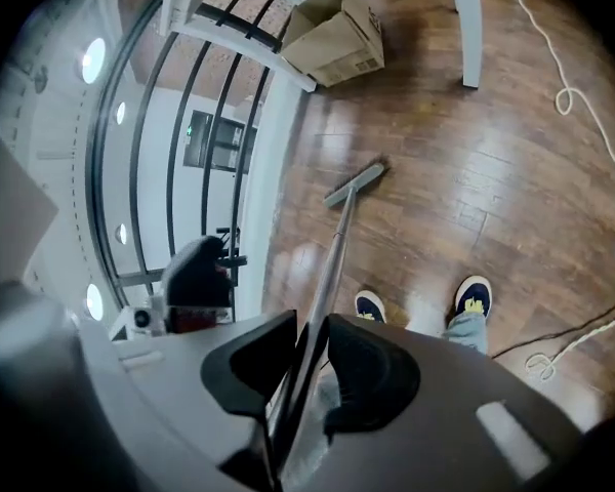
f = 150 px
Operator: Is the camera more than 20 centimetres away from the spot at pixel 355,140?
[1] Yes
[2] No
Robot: [1]
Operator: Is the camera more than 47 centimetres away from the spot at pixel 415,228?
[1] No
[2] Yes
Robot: [1]
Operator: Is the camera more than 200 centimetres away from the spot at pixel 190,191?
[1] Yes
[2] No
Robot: [1]
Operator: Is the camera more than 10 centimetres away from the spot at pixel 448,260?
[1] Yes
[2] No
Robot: [1]
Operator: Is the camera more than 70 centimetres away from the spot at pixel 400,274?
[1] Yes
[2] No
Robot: [2]
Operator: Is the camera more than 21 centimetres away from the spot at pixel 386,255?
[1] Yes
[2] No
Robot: [1]
